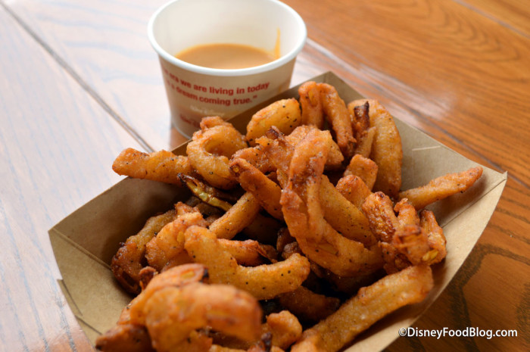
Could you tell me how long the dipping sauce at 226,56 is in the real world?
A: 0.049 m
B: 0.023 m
A
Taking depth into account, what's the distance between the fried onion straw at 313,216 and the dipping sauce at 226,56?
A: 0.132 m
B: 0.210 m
A
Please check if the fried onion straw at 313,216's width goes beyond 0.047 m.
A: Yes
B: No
B
